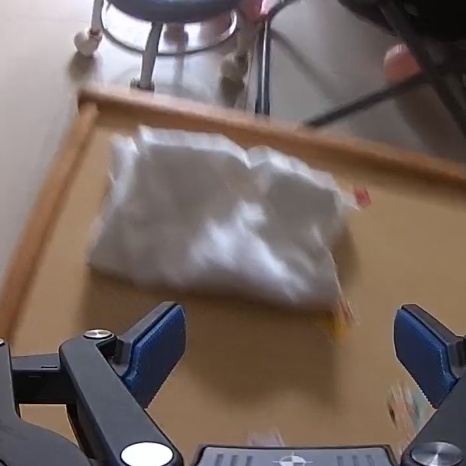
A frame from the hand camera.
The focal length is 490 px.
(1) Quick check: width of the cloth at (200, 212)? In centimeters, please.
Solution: 8.8 centimeters.
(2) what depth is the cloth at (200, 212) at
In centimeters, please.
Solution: 27.9 centimeters.
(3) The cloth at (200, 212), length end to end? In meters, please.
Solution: 0.135 meters.
